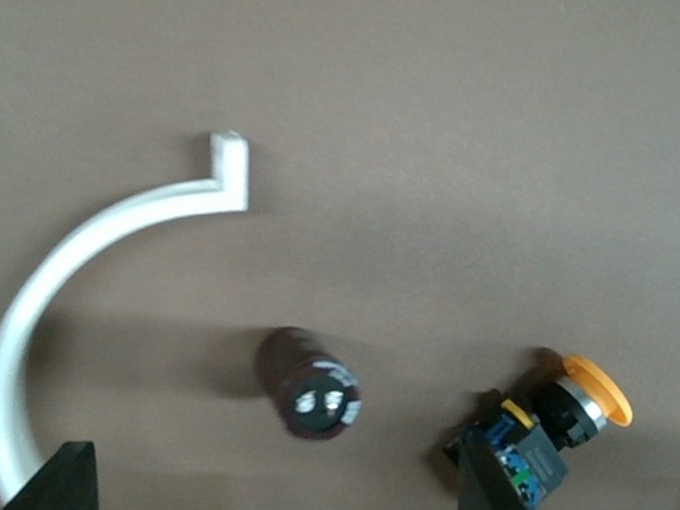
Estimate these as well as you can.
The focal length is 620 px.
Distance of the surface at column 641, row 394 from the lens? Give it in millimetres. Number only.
317
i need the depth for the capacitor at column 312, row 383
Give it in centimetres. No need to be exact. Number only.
21
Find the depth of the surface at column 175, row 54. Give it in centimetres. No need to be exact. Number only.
22
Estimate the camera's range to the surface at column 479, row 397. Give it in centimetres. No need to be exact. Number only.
29
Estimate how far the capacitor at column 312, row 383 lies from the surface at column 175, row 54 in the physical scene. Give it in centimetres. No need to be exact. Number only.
13
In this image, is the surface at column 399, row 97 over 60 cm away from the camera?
No.
